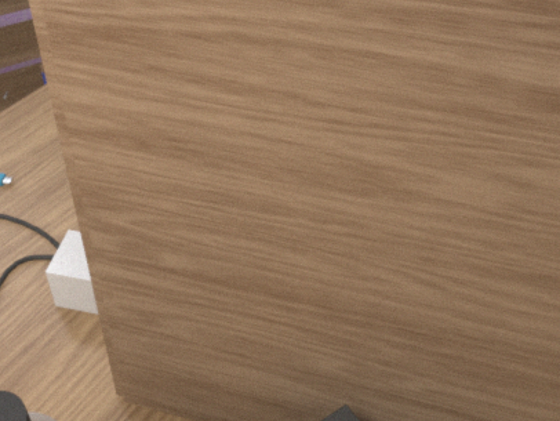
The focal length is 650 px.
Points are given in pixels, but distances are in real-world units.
Input: dist the spot at pixel 508,75 to the spot at pixel 119,360? No need to be exact. Reply in plain English.
Output: The distance of the spot at pixel 508,75 from the spot at pixel 119,360 is about 30 centimetres.
Input: So which is further, the spot at pixel 302,343 or the spot at pixel 508,75? Reply in plain English.
Output: Measured from the camera, the farther of the spot at pixel 302,343 and the spot at pixel 508,75 is the spot at pixel 302,343.
Input: Find the difference in distance from the camera, the spot at pixel 156,389 versus the spot at pixel 260,336. No need to be exact. Reply in plain English.
Output: Along the depth axis, the spot at pixel 156,389 lies beyond the spot at pixel 260,336 by 7 centimetres.
Input: Which is farther away in this picture, the spot at pixel 119,360 or the spot at pixel 305,326? Reply in plain English.
Output: Between the spot at pixel 119,360 and the spot at pixel 305,326, the one lying at greater depth is the spot at pixel 119,360.
